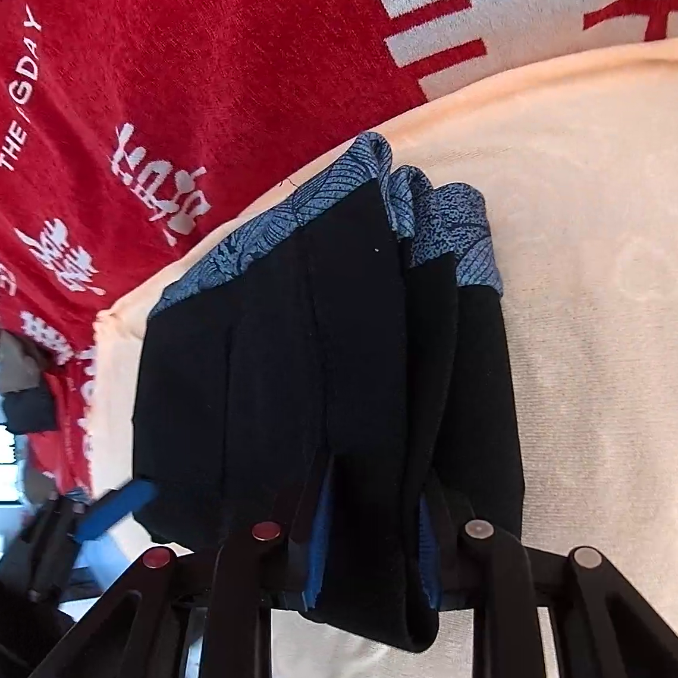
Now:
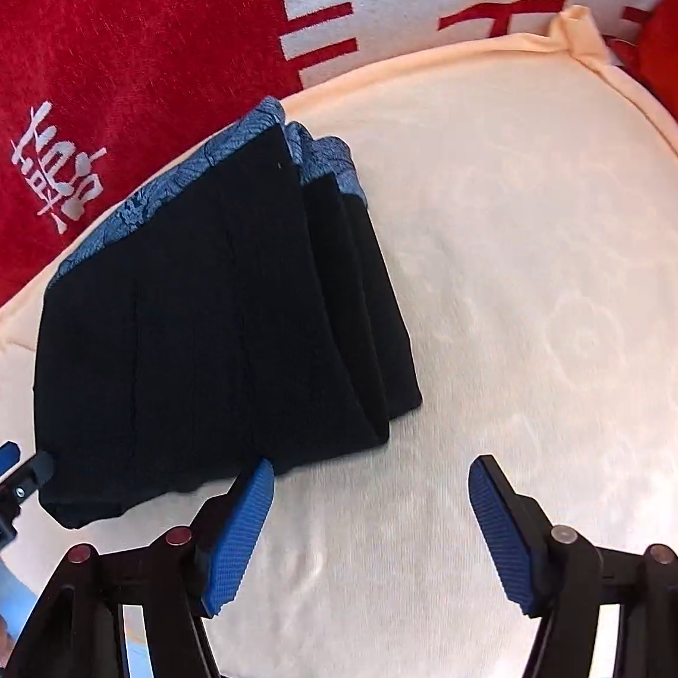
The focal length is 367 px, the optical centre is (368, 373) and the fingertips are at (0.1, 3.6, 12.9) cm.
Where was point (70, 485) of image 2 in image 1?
[161, 514]
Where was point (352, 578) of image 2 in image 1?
[408, 671]
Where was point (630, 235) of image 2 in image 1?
out of view
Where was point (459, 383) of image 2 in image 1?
[568, 535]
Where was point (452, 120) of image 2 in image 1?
[613, 160]
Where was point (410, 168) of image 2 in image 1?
[562, 227]
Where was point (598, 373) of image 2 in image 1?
out of view
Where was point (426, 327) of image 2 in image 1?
[550, 461]
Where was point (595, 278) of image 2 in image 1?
out of view
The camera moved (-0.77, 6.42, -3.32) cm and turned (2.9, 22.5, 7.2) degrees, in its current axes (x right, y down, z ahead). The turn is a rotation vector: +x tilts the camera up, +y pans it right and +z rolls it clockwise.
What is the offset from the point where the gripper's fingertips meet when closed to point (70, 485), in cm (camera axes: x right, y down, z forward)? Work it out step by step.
Match in image 1: (161, 514)
Lens distortion: too large to triangulate
Depth by eye ≈ 16.6 cm
Right of the camera ≈ -18.8 cm
Down from the camera ≈ 7.0 cm
Offset = (right, down, depth) − fingertips = (-18.8, 7.0, 16.6) − (0.1, 3.6, 12.9) = (-18.9, 3.4, 3.7) cm
If I closed now, would that point be between the fingertips? no
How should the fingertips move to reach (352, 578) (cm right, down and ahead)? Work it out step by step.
Match in image 1: (408, 671)
Lens distortion: too large to triangulate
Depth by eye ≈ 18.6 cm
Right of the camera ≈ -0.9 cm
Down from the camera ≈ 11.7 cm
Offset = (right, down, depth) − fingertips = (-0.9, 11.7, 18.6) − (0.1, 3.6, 12.9) = (-1.0, 8.1, 5.7) cm
If I closed now, would that point be between the fingertips? no
